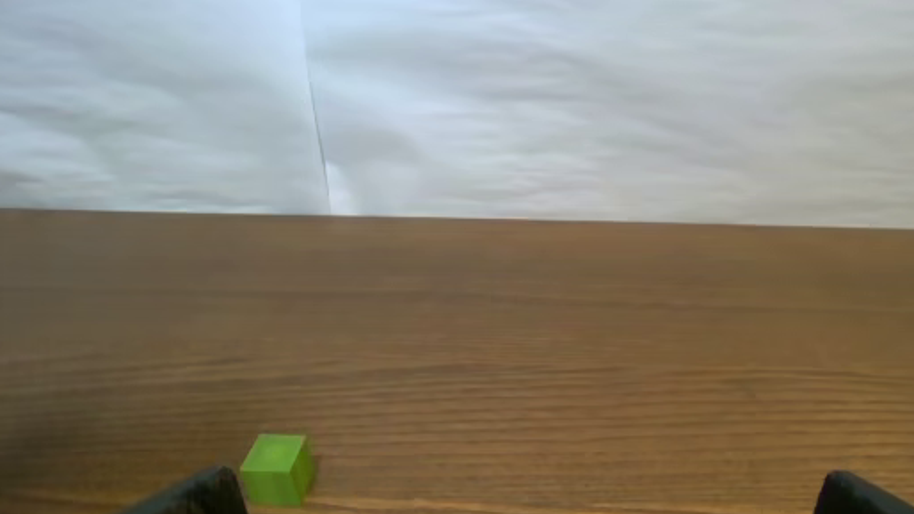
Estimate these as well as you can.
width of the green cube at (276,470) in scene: 3.7 centimetres
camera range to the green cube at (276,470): 30.2 centimetres
